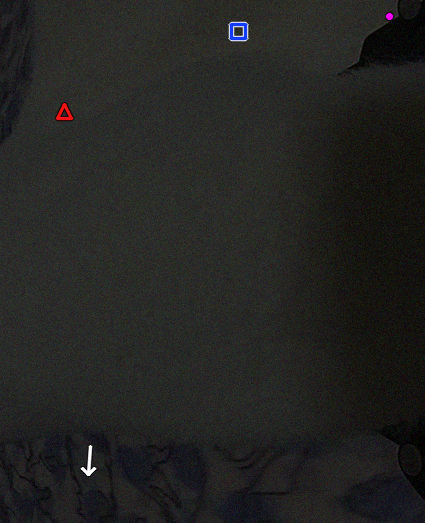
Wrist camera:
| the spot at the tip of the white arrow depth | 0.41 meters. |
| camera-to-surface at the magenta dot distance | 0.11 meters. |
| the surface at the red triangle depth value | 0.18 meters. |
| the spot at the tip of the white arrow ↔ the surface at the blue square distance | 0.42 meters. |
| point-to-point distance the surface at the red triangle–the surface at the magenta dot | 0.13 meters. |
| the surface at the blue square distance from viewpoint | 0.14 meters. |
